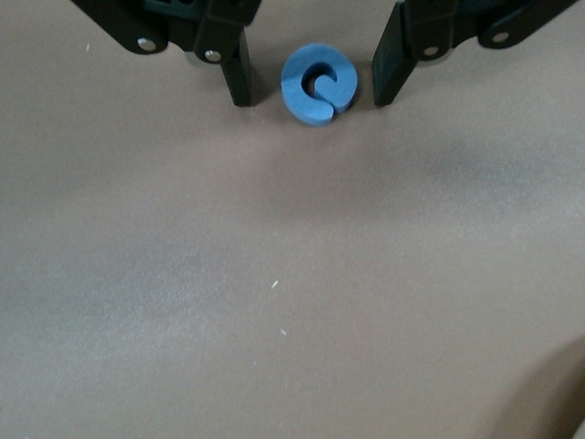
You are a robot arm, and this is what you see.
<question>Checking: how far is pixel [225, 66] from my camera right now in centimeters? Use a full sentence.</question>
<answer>The scene depth at pixel [225, 66] is 12.2 centimetres.</answer>
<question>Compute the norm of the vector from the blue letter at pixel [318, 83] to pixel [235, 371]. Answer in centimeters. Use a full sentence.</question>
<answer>The estimated distance from pixel [235, 371] to the blue letter at pixel [318, 83] is 12.6 centimetres.</answer>
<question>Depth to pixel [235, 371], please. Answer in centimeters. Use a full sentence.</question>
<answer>In this image, the depth of pixel [235, 371] is roughly 14.8 centimetres.</answer>
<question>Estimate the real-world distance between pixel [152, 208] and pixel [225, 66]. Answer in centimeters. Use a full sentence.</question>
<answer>Pixel [152, 208] and pixel [225, 66] sit about 6.7 centimetres from each other.</answer>
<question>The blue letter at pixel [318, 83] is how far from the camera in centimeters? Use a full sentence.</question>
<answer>The blue letter at pixel [318, 83] is at a depth of 14.7 centimetres.</answer>
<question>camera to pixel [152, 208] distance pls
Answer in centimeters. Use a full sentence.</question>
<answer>Relative to the camera, pixel [152, 208] sits at a depth of 15.1 centimetres.</answer>
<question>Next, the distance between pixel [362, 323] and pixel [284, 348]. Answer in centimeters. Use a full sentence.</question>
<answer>The 3D distance between pixel [362, 323] and pixel [284, 348] comes to 3.5 centimetres.</answer>
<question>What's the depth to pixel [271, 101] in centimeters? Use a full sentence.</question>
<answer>The scene depth at pixel [271, 101] is 15.4 centimetres.</answer>
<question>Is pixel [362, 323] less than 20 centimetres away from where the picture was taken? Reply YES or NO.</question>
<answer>YES</answer>
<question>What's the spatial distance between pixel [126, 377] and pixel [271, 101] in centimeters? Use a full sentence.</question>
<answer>Taking depth into account, pixel [126, 377] and pixel [271, 101] are 13.2 centimetres apart.</answer>
